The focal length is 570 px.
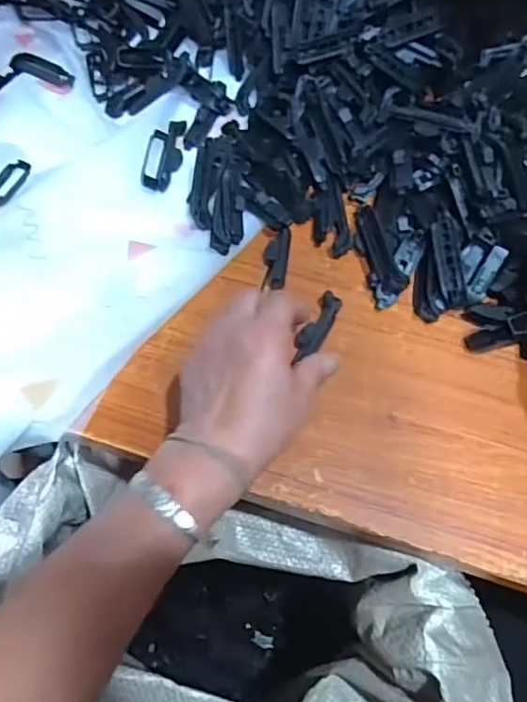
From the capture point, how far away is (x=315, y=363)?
1.300 ft

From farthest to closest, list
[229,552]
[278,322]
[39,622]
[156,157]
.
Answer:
[156,157] > [229,552] > [278,322] > [39,622]

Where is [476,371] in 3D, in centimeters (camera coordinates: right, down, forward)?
(16.2, 1.6, 43.3)

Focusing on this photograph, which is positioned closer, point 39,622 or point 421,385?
point 39,622

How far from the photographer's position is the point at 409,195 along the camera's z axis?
0.476m

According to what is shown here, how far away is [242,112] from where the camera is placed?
20.97 inches

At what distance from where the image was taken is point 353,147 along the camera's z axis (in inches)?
18.54

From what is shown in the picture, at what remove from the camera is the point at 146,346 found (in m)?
0.438

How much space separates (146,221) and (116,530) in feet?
0.909

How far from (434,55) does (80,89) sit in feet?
1.047

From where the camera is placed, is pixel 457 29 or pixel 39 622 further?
pixel 457 29

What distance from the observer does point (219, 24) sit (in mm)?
545

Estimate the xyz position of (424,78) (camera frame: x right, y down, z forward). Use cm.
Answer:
(14.1, -23.8, 50.4)

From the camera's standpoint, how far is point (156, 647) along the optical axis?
629 mm

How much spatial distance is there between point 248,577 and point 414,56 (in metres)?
0.566

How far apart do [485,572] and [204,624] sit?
37.5 centimetres

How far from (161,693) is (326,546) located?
163mm

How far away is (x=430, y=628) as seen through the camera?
0.382 m

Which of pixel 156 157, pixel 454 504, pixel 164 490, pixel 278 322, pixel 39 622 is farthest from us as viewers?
pixel 156 157

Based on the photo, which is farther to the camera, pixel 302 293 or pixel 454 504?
pixel 302 293

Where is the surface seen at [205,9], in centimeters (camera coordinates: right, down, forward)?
(-5.6, -32.8, 55.2)

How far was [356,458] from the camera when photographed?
1.317ft

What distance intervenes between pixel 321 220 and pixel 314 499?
0.745 ft
